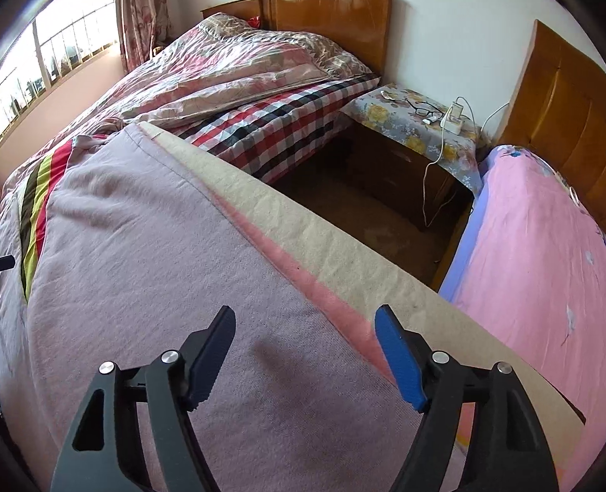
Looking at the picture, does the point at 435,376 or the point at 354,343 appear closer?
the point at 435,376

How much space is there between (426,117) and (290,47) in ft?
2.103

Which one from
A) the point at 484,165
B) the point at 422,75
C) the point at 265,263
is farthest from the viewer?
the point at 422,75

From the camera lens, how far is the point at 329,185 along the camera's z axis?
1.063m

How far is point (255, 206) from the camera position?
19.0 cm

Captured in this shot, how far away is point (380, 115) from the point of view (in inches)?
28.16

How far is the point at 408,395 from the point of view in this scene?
0.068m

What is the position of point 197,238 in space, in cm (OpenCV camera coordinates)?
(-8.4, -0.6, 17.5)

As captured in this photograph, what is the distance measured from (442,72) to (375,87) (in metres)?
0.336

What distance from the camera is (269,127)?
634 mm

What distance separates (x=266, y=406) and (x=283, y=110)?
0.754 m

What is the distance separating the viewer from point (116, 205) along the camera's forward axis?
0.662ft

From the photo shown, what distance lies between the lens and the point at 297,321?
5.58 inches

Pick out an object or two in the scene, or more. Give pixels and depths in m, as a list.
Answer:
- nightstand (415,123): 0.672 m

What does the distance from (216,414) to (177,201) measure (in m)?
0.179

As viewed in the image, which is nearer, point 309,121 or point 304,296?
point 304,296

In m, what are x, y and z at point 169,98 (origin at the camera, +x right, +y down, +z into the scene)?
(-0.479, -0.531, 0.630)

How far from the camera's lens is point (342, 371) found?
0.409ft
